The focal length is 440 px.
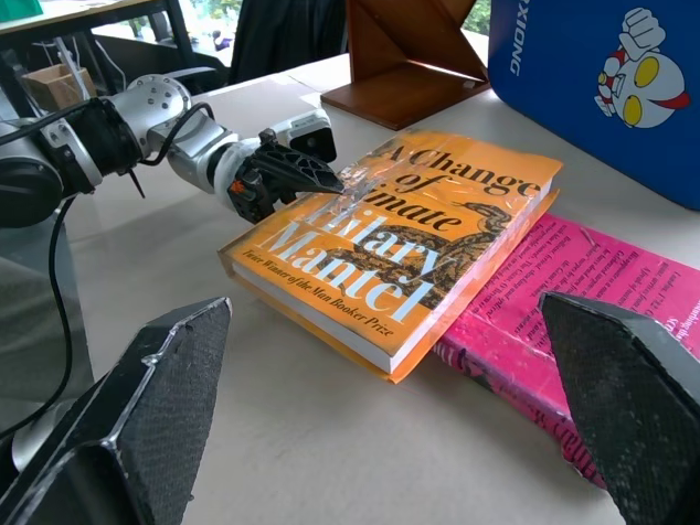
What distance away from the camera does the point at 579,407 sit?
0.284ft

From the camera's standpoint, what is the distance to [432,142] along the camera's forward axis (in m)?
0.36

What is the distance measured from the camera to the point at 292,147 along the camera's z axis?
0.36 meters

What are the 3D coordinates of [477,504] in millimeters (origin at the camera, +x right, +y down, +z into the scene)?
(63, 120, 215)

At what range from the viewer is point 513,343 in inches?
9.48

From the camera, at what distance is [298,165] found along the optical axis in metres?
0.31

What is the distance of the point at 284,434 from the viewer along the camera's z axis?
259 millimetres

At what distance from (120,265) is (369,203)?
25.1 centimetres

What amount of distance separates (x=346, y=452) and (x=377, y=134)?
370 mm

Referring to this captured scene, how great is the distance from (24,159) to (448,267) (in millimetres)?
296

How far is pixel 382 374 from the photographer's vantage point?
0.745 feet

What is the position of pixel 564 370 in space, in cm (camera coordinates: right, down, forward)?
(4.5, 2.3, 9.2)

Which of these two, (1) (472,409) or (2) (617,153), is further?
(2) (617,153)

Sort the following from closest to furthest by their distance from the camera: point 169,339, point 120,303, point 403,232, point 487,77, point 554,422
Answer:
point 169,339 → point 554,422 → point 403,232 → point 120,303 → point 487,77

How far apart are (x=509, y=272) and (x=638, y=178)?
19.2cm

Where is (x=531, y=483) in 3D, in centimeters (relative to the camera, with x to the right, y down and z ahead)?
(9.1, 11.1, 21.7)

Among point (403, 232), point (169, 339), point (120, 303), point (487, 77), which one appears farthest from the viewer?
point (487, 77)

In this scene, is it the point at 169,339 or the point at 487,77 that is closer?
the point at 169,339

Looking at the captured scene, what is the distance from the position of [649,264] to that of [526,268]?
73 millimetres

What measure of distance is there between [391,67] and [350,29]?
3.59 inches

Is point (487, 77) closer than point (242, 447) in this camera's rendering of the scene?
No

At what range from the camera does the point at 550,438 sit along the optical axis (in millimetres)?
228

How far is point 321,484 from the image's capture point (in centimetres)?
23.5
